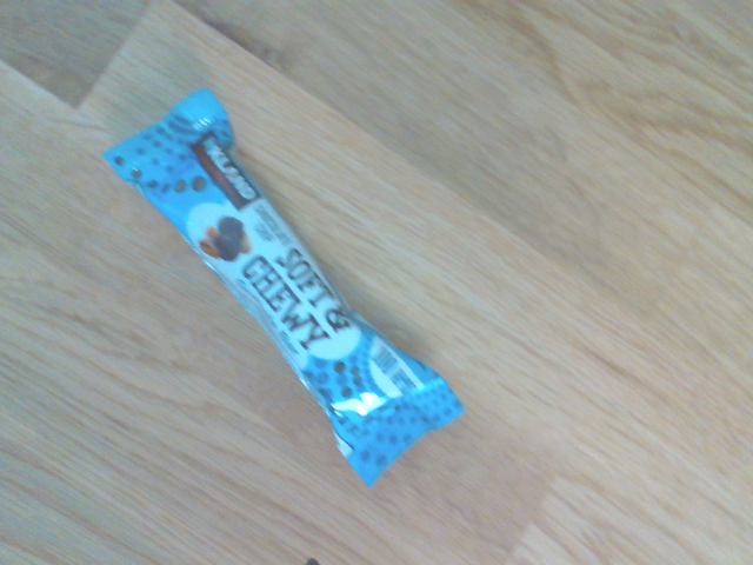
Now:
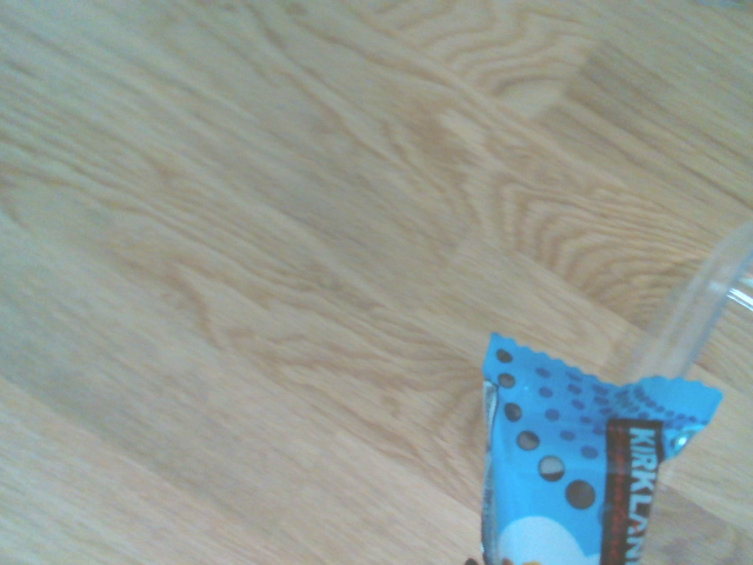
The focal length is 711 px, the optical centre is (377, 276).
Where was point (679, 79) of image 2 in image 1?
out of view
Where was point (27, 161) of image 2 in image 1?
out of view
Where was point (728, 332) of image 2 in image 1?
out of view
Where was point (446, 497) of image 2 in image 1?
out of view
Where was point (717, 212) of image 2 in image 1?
out of view
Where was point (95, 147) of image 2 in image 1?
out of view
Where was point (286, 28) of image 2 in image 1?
out of view
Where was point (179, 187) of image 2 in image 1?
out of view
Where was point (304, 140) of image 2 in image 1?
out of view
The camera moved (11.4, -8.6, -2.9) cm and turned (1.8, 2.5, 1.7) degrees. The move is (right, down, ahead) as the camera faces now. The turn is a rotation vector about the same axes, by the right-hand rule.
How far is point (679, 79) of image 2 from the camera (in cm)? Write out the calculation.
Match in image 1: out of view, so can't triangulate
Depth ≈ 32.7 cm
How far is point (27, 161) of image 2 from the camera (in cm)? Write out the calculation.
Match in image 1: out of view, so can't triangulate
Depth ≈ 28.9 cm
